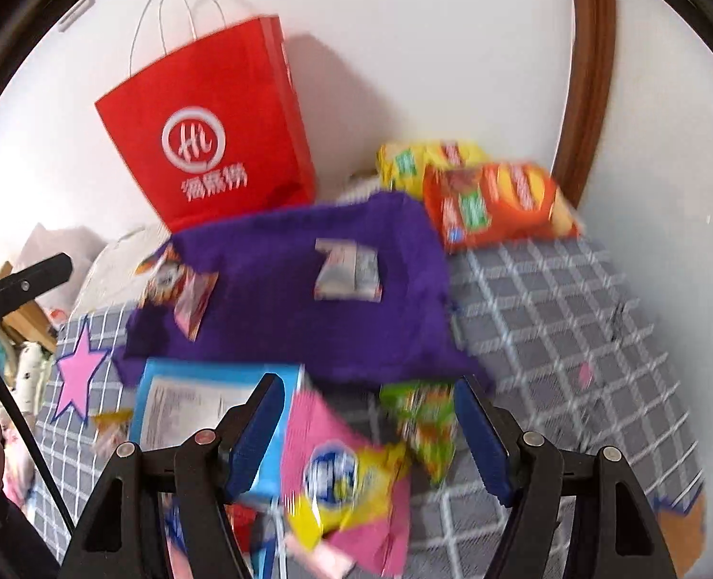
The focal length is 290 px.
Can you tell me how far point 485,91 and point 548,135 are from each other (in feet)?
0.53

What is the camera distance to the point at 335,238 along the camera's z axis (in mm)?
332

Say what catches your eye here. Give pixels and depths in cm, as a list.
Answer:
- pink-yellow packet [349,484]: 12.8 cm
- green packet [425,422]: 15.9 cm

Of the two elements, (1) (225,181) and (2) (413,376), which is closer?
(2) (413,376)

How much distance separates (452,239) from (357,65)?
10.97 inches

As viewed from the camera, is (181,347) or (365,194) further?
(365,194)

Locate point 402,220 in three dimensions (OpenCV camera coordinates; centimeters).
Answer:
(4.8, -7.4, 30.5)

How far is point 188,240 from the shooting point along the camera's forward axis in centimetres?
35.3

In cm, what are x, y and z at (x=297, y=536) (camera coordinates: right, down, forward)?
(-3.6, 14.1, 12.2)

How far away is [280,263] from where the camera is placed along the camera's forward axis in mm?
327

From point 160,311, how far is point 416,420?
31.1 centimetres

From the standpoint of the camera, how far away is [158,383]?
190mm

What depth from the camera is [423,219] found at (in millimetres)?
293

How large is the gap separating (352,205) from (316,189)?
4.91 inches

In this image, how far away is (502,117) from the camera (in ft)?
1.26

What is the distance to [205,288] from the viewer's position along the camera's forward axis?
297 mm

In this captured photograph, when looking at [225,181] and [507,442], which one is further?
[225,181]

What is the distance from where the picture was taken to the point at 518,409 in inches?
7.65
